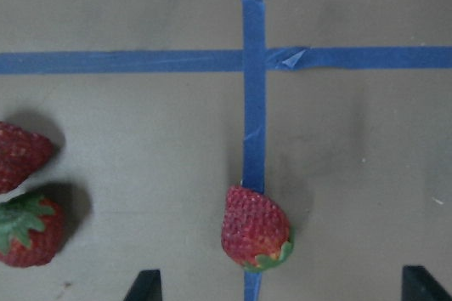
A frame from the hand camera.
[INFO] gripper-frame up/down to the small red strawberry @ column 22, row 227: Up: 0.018 metres.
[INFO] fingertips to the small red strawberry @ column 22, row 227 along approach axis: 0.006 metres.
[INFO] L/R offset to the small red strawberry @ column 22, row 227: Left: 0.107 metres.
